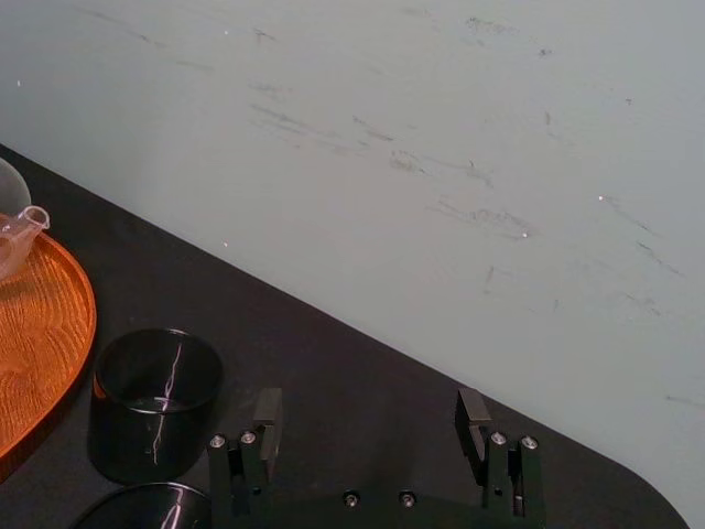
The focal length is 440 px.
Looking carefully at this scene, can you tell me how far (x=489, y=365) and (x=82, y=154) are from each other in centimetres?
49.4

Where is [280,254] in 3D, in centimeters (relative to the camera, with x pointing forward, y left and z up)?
(44.5, 7.6, 1.8)

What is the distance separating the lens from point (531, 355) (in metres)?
0.405

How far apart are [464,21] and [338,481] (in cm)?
34.5

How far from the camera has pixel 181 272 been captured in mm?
416

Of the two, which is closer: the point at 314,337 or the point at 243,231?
the point at 314,337

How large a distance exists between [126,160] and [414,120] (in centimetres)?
31.4

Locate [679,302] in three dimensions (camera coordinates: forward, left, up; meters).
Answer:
(0.355, -0.268, -0.026)

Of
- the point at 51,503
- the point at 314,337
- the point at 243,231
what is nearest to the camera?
the point at 51,503

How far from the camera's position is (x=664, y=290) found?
355 millimetres

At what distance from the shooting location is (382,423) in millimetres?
339

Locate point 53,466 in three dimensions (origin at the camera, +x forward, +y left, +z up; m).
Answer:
(0.228, 0.160, -0.104)

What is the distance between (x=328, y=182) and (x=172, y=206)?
0.184 m

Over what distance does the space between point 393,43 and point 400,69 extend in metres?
0.021

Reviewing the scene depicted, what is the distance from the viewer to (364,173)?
393mm

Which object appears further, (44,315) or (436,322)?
(436,322)

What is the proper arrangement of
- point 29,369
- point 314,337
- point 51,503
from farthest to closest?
1. point 314,337
2. point 29,369
3. point 51,503

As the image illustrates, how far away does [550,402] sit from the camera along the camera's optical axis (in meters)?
0.416

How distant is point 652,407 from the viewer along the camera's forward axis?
39.0 cm

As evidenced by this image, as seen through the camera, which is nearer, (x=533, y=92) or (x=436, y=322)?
(x=533, y=92)

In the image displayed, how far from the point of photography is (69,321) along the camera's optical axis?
12.23 inches

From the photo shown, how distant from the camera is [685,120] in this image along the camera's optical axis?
1.025 ft

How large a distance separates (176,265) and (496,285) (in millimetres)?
305
